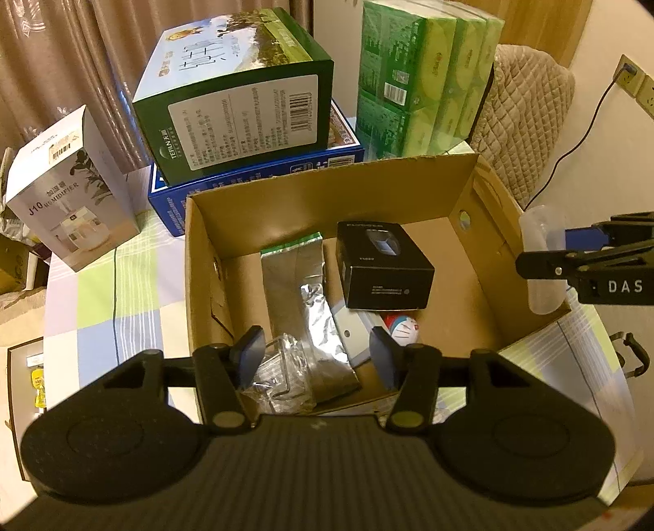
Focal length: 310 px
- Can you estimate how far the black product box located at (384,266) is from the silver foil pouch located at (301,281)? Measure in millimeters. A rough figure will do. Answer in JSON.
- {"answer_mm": 97}
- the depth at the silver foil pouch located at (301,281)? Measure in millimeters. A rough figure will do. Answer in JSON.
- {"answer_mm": 317}
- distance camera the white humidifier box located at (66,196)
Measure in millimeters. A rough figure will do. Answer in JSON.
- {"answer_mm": 272}
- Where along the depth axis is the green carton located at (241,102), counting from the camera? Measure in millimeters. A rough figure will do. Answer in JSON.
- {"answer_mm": 265}
